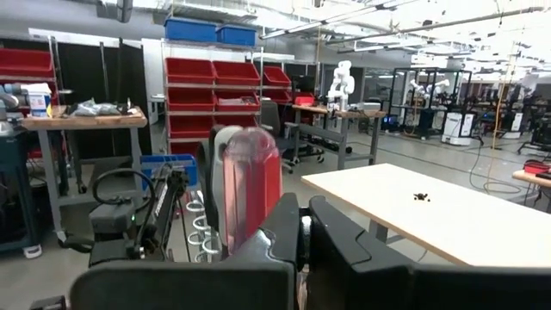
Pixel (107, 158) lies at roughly 308 centimetres from the camera.
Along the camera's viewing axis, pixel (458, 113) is 547 centimetres out.
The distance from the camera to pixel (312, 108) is 373 centimetres.
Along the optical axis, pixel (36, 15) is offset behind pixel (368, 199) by 252 centimetres.
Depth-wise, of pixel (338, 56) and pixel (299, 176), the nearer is pixel (299, 176).
